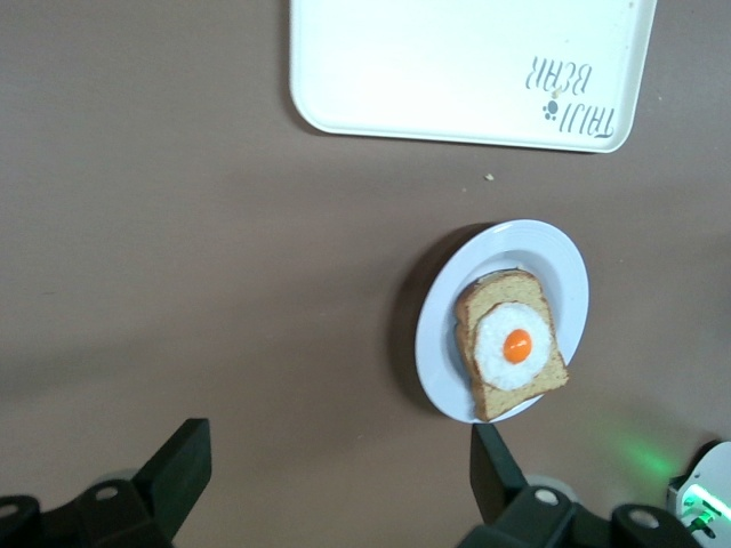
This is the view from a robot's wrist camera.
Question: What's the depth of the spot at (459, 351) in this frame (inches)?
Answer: 18.0 inches.

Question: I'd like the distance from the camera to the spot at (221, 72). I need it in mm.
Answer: 318 millimetres.

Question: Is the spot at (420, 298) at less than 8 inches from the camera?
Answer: No.

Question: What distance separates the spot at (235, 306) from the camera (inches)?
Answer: 14.5 inches.

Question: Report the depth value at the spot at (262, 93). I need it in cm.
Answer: 33.3 centimetres.

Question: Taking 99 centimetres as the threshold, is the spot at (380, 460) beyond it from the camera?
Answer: No.

